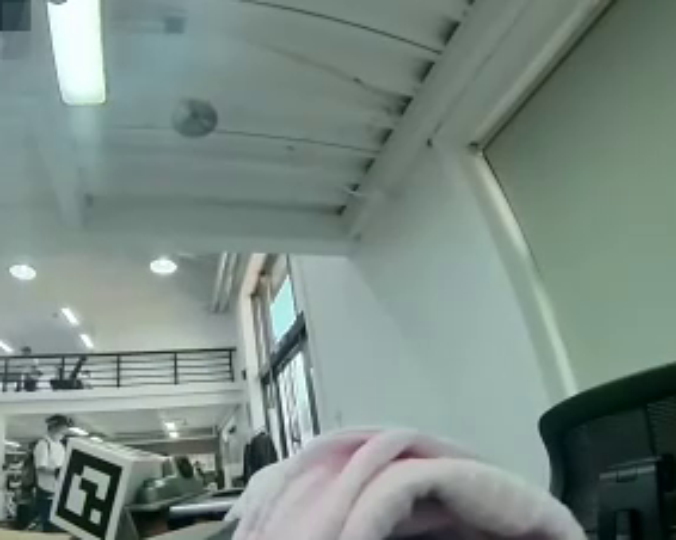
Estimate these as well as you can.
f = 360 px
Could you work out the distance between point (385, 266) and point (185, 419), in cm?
approx. 383.3 centimetres
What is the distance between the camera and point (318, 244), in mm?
approx. 2792 millimetres
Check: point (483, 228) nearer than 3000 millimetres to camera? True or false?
true
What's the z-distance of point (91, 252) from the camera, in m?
approx. 2.135 metres
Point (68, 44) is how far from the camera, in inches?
approx. 40.3 inches
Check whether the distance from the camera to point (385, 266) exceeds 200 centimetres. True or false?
true
